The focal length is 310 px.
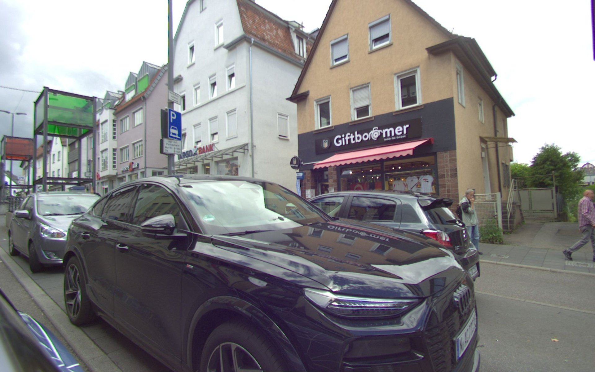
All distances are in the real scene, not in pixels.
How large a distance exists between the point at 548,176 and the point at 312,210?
24.8 m

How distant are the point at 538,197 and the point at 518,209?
629 centimetres

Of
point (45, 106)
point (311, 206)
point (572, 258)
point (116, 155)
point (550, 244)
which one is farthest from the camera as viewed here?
point (116, 155)

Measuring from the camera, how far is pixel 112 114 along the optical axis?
1291 inches

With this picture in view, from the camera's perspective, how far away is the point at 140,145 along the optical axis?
28934mm

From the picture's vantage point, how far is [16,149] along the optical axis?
75.5ft

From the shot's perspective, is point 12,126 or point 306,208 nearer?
point 306,208

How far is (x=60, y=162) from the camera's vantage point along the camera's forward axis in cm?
4940

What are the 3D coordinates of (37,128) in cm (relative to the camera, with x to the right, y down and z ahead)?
(-1091, -236, 1321)

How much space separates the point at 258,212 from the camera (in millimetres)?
3992

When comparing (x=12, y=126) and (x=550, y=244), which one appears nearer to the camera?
(x=550, y=244)

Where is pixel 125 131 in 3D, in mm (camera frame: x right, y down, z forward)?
(-16967, -5249, 31388)

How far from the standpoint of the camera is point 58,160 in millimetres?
50995

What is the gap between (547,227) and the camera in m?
12.7

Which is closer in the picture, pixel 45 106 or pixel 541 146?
pixel 45 106

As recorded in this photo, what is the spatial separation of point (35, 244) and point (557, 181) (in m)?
26.7

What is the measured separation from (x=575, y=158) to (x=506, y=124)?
35.3ft

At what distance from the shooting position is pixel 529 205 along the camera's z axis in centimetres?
1773

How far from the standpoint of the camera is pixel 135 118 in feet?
98.0

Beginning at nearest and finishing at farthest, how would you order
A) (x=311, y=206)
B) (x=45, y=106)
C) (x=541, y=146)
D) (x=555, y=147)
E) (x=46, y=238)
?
(x=311, y=206) < (x=46, y=238) < (x=45, y=106) < (x=555, y=147) < (x=541, y=146)

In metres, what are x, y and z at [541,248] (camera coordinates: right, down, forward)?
(7.27, 1.80, 9.05)

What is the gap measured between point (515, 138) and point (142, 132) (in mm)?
28055

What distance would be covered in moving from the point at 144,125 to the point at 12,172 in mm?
11262
